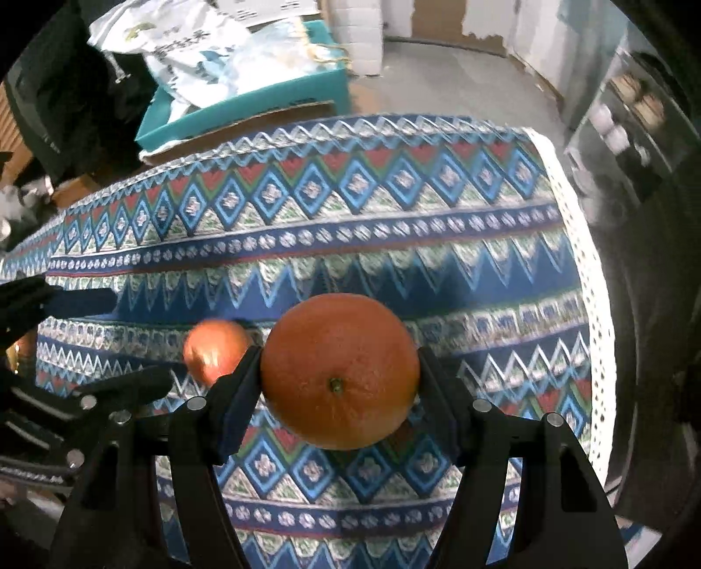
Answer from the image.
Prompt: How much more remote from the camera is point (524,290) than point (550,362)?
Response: 2.4 cm

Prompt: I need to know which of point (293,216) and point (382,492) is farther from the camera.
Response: point (293,216)

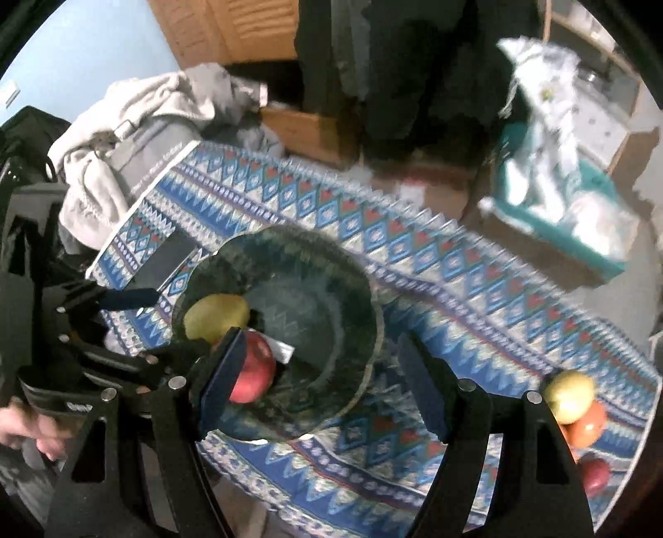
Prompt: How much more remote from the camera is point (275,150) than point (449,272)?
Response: 60.4 cm

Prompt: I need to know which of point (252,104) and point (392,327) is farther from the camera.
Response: point (252,104)

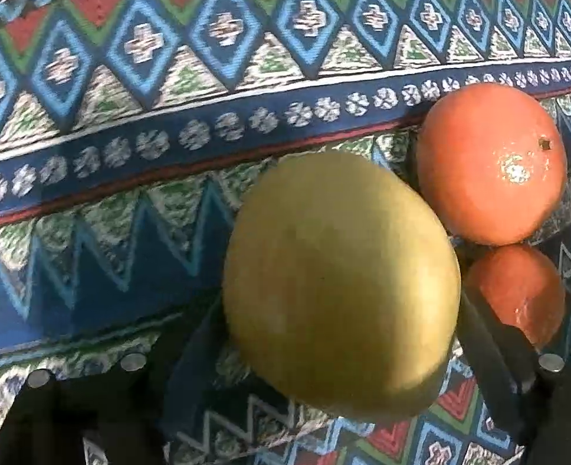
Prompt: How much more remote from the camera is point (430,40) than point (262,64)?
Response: 2.0 cm

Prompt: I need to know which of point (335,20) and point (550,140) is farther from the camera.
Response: point (335,20)

